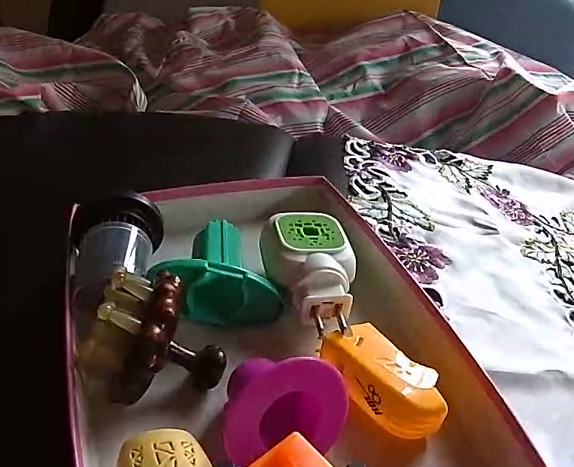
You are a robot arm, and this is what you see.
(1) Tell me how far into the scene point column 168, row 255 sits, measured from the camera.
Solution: Point column 168, row 255 sits about 0.301 m away.
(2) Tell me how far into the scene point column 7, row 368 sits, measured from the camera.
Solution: Point column 7, row 368 sits about 0.217 m away.
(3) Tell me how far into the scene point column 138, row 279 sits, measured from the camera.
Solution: Point column 138, row 279 sits about 0.199 m away.
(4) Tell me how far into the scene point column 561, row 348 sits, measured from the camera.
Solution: Point column 561, row 348 sits about 0.290 m away.
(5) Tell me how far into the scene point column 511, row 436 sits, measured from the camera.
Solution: Point column 511, row 436 sits about 0.182 m away.
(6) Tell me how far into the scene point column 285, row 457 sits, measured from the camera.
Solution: Point column 285, row 457 sits about 0.096 m away.
